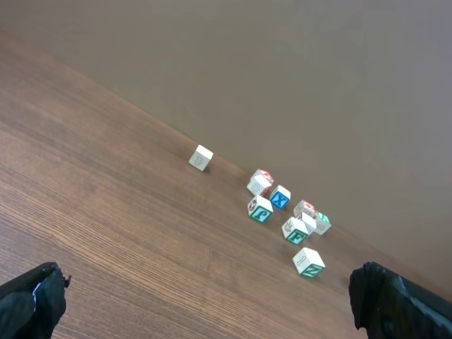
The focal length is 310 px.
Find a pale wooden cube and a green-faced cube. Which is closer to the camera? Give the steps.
Pale wooden cube: pixel (297, 234), depth ≈ 51.6 cm
Green-faced cube: pixel (309, 263), depth ≈ 45.1 cm
Comparison: 45.1 < 51.6
Closer to the camera: green-faced cube
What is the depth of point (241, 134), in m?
0.63
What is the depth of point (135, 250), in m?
0.33
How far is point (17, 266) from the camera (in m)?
0.24
